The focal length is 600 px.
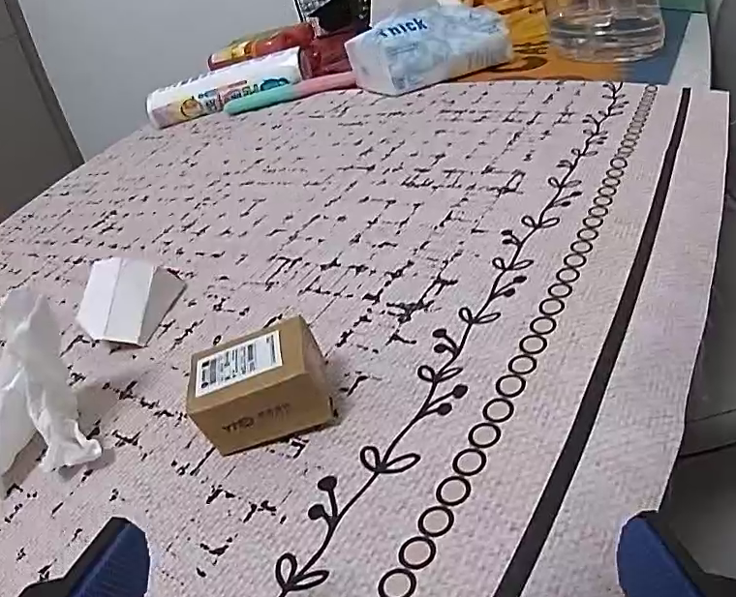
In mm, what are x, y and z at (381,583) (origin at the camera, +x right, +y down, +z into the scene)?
(3, 79, 152)

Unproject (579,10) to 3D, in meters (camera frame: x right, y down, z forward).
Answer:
(0.195, -0.275, 0.489)

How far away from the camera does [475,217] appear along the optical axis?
1.007 ft

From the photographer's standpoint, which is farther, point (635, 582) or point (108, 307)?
point (108, 307)

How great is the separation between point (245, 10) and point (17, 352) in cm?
118.7

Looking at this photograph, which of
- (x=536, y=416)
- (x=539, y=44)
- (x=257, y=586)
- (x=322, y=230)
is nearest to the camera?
(x=257, y=586)

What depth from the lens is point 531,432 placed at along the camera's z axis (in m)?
0.184

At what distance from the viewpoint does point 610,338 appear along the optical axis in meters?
0.210

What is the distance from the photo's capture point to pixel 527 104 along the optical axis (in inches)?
17.16

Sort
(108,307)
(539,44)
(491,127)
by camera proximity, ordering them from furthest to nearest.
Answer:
(539,44) > (491,127) > (108,307)

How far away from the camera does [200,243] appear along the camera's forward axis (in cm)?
36.8

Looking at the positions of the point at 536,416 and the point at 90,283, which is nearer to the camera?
the point at 536,416

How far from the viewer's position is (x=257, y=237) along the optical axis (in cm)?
35.3

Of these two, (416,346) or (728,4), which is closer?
(416,346)

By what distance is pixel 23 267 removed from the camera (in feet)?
1.459

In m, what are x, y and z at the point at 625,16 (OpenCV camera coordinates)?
(0.237, -0.269, 0.476)

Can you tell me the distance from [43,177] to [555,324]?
2.004 metres

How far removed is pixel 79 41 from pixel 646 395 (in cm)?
182.9

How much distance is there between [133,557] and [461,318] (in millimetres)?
167

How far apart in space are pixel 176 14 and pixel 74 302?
3.932 ft

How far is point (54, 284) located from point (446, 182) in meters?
0.281

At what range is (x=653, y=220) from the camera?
0.878 ft

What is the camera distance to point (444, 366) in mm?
220
